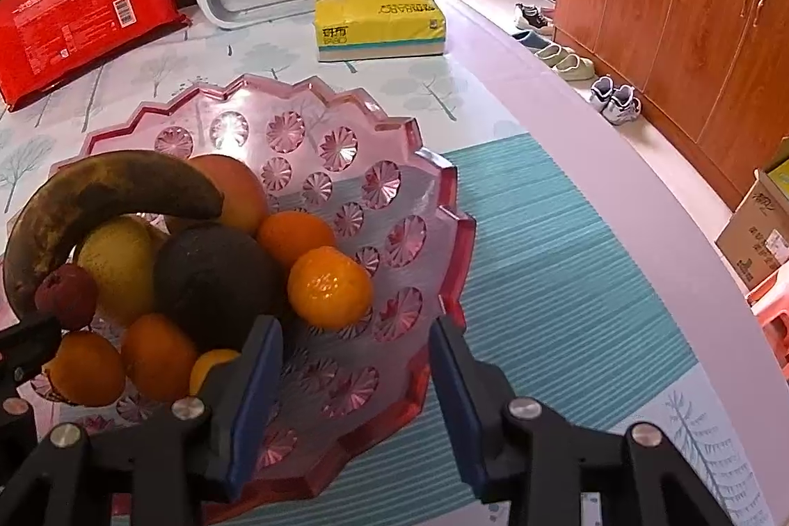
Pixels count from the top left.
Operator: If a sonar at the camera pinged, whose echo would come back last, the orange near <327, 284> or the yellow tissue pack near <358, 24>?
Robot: the yellow tissue pack
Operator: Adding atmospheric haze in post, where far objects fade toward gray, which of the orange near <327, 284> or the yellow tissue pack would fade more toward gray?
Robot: the yellow tissue pack
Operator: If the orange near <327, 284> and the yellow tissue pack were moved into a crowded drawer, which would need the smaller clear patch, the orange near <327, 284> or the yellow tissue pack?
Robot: the orange
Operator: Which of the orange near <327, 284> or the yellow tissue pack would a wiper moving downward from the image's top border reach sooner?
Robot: the yellow tissue pack
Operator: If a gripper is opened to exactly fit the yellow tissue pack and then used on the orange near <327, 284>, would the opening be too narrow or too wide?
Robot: too wide
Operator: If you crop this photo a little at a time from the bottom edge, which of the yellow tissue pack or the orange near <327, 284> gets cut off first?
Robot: the orange
